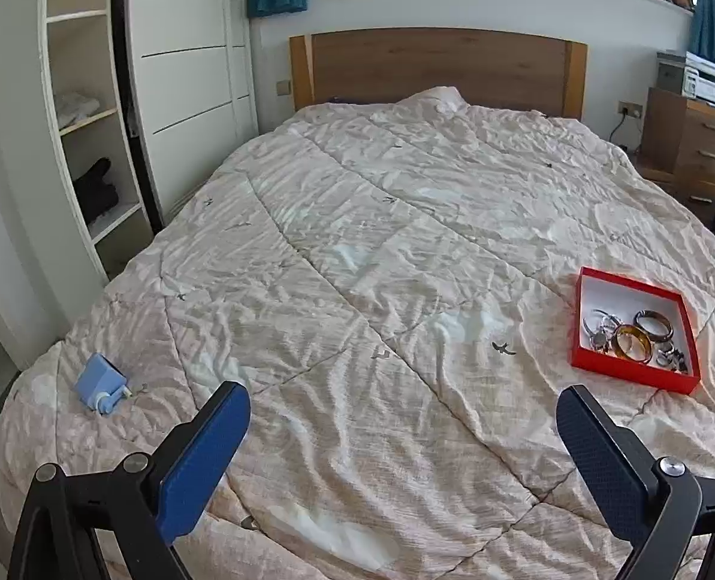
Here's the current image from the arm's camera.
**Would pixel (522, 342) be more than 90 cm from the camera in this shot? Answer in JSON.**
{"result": false}

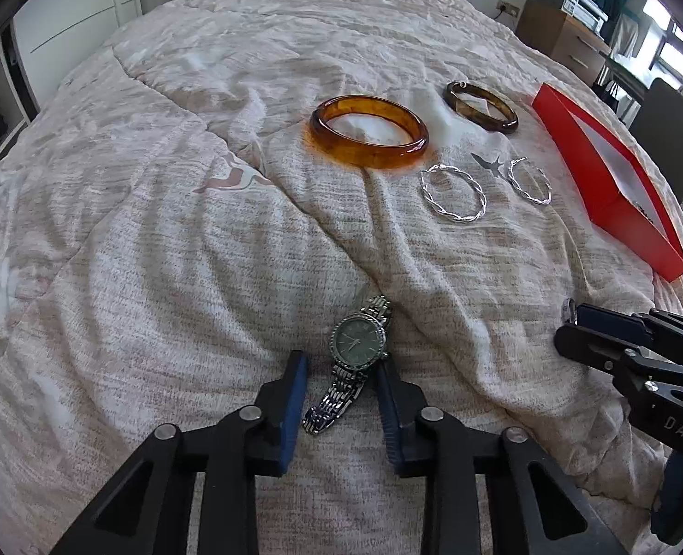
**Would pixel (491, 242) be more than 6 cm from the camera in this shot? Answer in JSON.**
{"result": true}

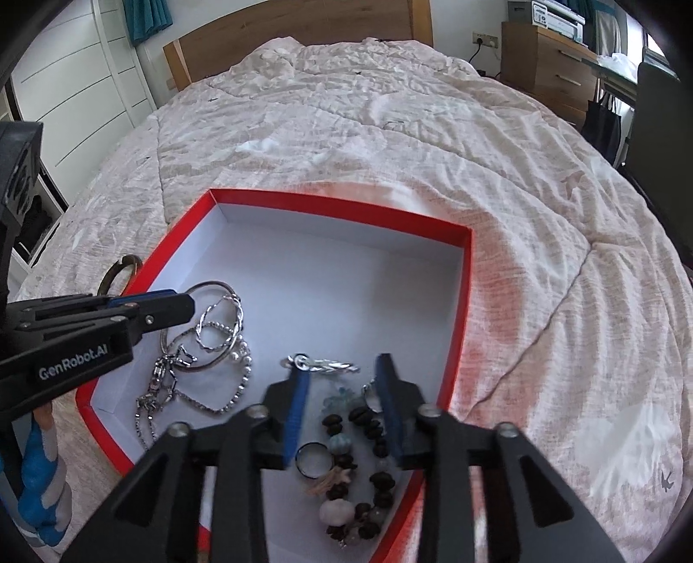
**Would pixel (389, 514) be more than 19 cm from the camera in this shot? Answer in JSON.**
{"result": false}

